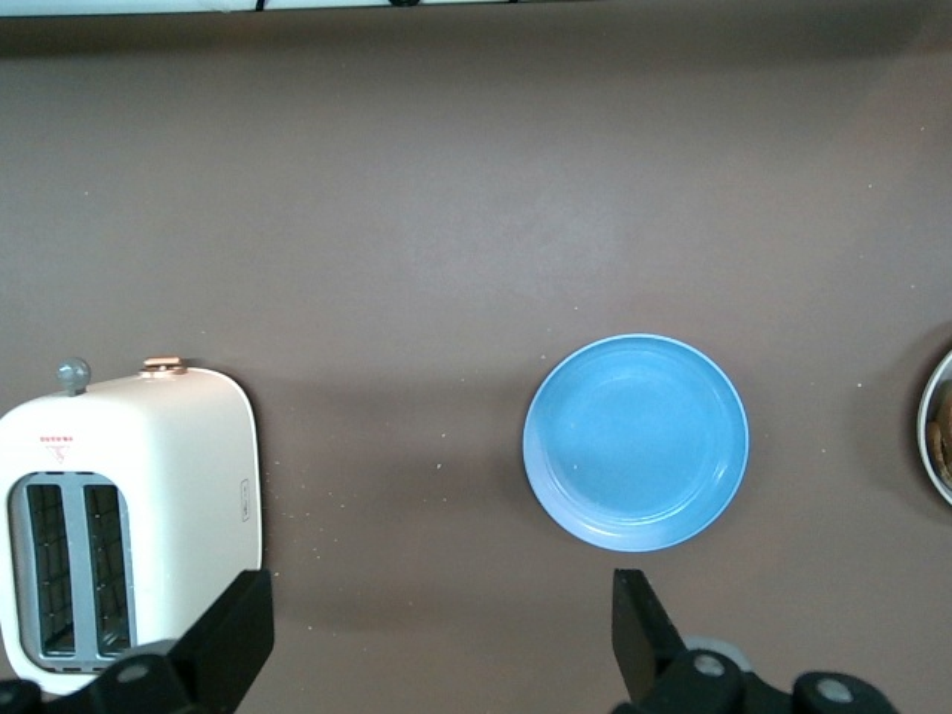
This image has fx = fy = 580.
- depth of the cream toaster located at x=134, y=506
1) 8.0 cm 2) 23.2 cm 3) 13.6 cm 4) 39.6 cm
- 4)
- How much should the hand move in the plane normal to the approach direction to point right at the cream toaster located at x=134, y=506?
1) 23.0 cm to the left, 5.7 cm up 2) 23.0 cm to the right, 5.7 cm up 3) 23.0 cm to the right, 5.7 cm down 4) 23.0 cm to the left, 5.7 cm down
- 4)
